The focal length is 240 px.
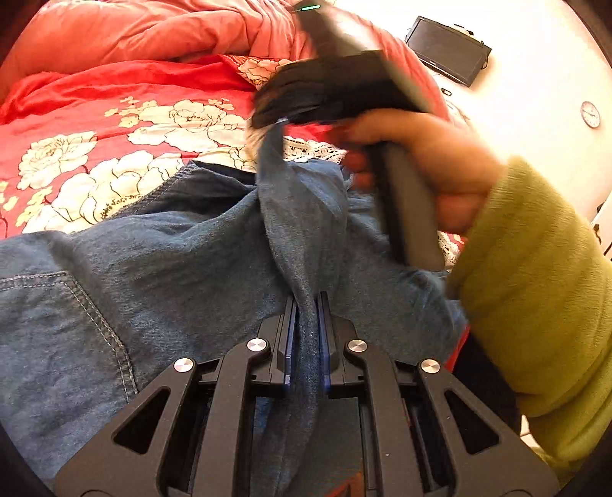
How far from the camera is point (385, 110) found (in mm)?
107

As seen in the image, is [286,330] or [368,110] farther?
[368,110]

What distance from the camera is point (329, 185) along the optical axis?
18.5cm

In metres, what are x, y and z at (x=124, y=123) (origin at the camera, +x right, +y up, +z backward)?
(-0.227, 0.153, -0.201)

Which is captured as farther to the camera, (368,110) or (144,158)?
(144,158)

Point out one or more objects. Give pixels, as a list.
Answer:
- dark screen [447, 50]
- bunched pink quilt [152, 30]
- round dial [590, 114]
- green sleeve [536, 287]

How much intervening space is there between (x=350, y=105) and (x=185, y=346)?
0.481 feet

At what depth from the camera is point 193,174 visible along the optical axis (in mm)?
130

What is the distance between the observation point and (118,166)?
157mm

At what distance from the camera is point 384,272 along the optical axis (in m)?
0.179

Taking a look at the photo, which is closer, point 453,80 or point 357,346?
point 357,346

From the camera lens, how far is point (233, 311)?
0.348ft

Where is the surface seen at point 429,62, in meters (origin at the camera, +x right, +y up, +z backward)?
(1.052, 1.535, -1.333)

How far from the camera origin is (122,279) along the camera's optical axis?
0.077 m

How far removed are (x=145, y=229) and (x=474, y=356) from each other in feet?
1.060

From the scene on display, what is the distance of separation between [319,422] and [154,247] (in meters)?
0.112

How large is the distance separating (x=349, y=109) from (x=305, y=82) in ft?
0.107

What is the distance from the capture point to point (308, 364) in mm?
104
